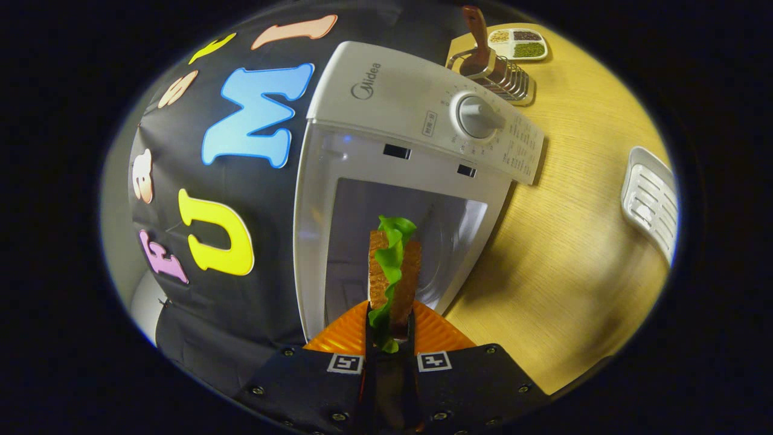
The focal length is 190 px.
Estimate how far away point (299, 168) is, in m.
0.125
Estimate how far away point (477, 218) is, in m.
0.224
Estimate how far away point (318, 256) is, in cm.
16.4
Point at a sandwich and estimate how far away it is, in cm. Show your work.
Pixel: (398, 295)
Edges: (368, 283), (417, 284)
Size in pixels = sqrt((417 - 368)**2 + (284 - 283)**2) = 49 px
Physical size ~ 3.2 cm
Depth = focal length * physical size / size in pixels = 190 * 3.2 / 49 = 12.4 cm
